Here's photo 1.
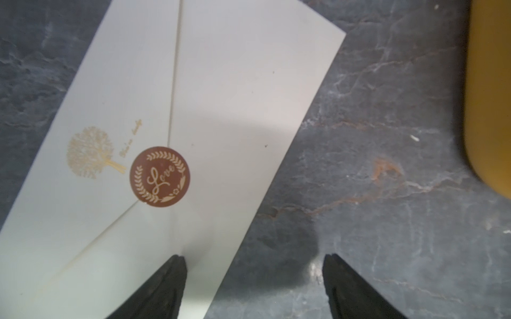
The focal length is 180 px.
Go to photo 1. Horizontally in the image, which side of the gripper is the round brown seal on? left
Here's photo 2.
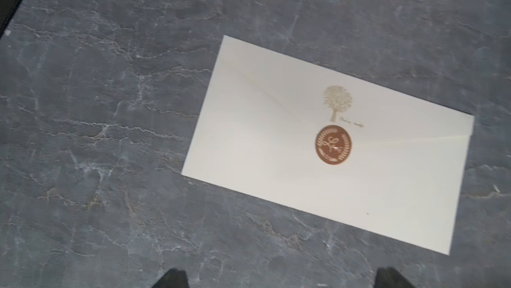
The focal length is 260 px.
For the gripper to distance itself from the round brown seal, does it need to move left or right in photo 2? left
